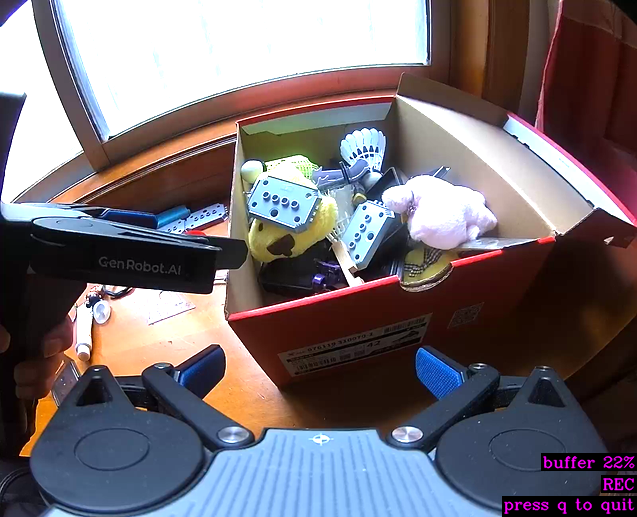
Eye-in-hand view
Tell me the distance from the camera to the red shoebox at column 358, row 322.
roughly 18.8 centimeters
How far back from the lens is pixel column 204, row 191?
roughly 43.5 centimeters
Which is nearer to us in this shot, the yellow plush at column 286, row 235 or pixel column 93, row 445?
pixel column 93, row 445
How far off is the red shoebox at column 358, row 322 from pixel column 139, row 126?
roughly 50.5 centimeters
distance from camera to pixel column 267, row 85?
roughly 42.7 centimeters
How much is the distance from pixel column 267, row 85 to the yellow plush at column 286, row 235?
roughly 34.2 centimeters
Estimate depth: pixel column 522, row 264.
roughly 18.3 centimeters
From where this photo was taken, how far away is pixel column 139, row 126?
roughly 40.4 centimeters
